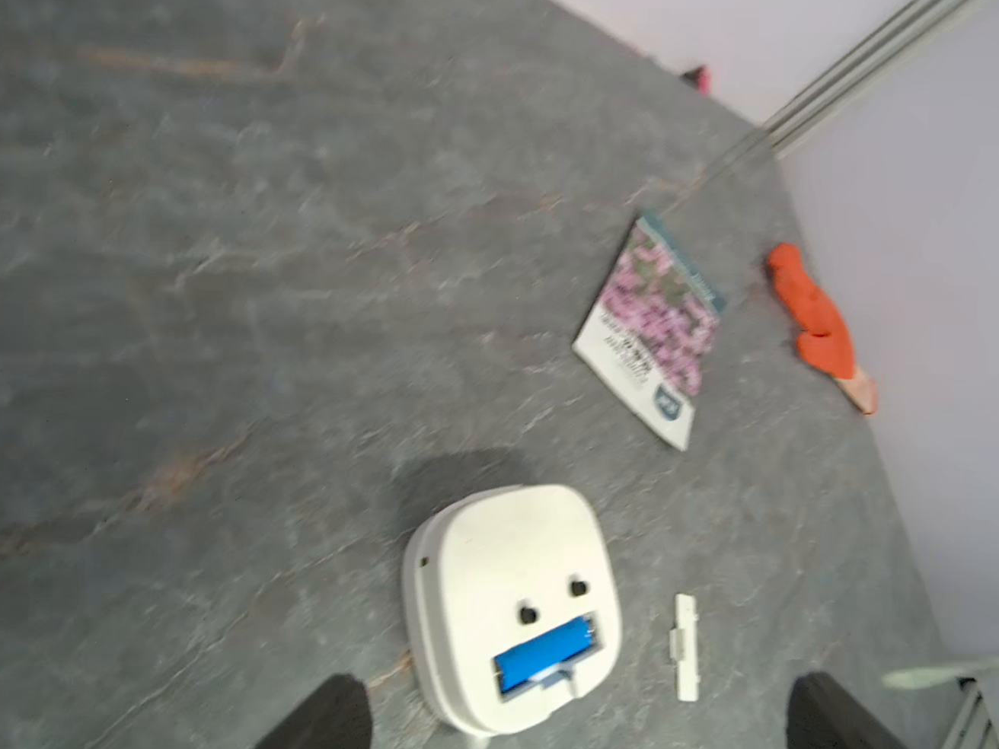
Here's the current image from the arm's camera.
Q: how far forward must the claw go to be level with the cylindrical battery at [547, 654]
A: ~9.0cm
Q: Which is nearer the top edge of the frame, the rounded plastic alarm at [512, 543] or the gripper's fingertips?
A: the rounded plastic alarm at [512, 543]
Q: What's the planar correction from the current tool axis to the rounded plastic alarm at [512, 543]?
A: 2.5cm left and 5.9cm down
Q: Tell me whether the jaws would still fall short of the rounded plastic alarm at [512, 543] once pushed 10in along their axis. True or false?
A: false
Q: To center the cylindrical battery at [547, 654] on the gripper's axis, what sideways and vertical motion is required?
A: 1.0cm left and 9.9cm down
